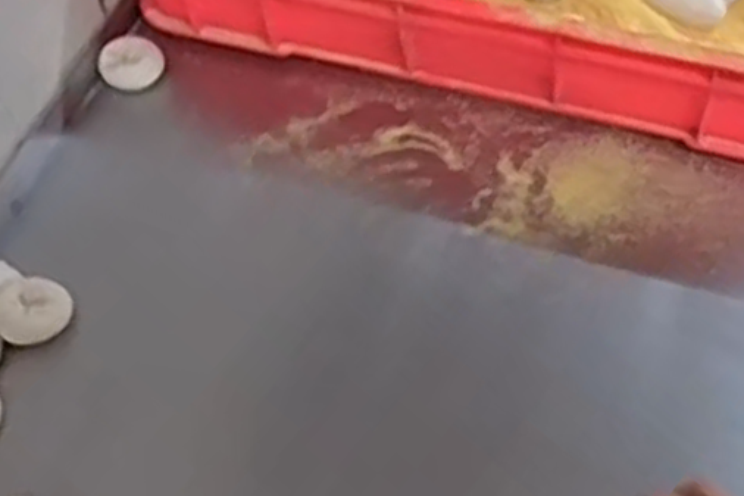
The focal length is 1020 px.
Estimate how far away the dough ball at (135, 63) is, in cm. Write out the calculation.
Edge pixels: (96, 63), (166, 63)
Actual size ≈ 5.5 cm
Size in the image = 166 - 96 = 70 px
Depth = focal length · actual size / size in the image = 1020 · 5.5 / 70 = 80.1 cm
